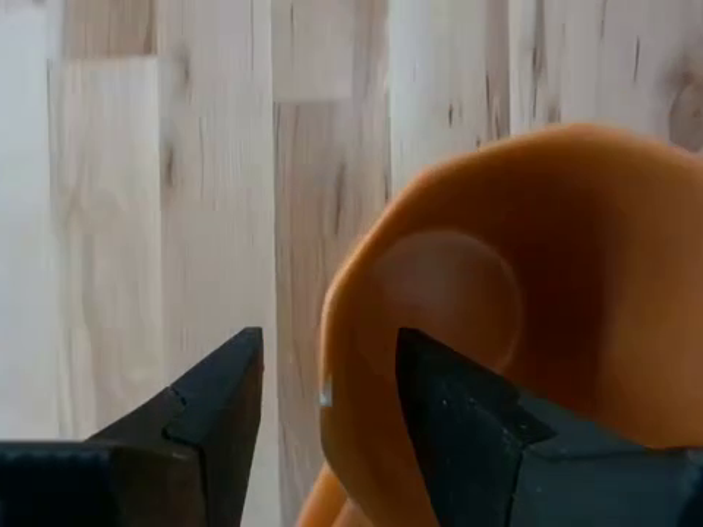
the orange mug near 561,251 distance along gripper axis - 1 inch
Gripper-view vertical move to the orange mug near 561,251 - Up
